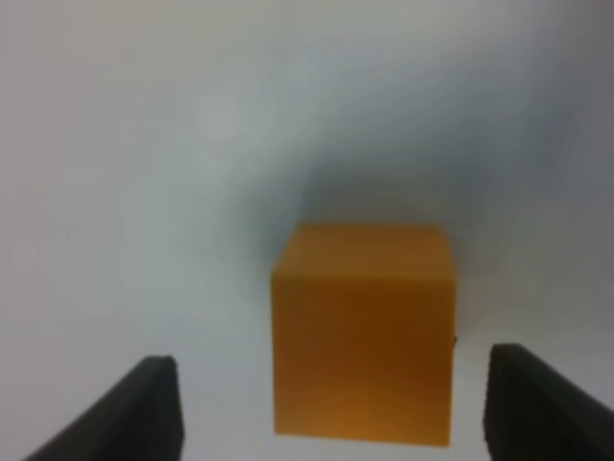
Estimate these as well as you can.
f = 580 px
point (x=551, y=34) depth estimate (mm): 136
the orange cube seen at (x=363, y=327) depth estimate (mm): 118
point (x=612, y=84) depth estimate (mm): 137
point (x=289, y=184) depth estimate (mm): 157
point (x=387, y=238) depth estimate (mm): 143
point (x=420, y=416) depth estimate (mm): 120
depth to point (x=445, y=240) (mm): 145
